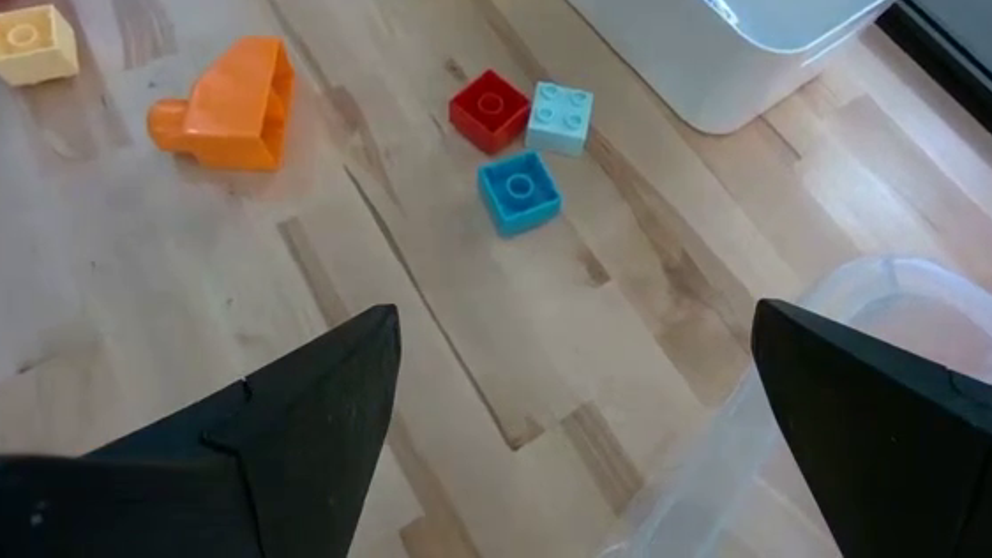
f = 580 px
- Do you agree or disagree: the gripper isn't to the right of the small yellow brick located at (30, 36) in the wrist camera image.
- disagree
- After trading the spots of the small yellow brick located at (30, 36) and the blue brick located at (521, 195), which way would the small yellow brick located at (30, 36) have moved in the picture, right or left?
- right
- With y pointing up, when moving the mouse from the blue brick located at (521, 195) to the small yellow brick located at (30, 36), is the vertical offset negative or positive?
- positive
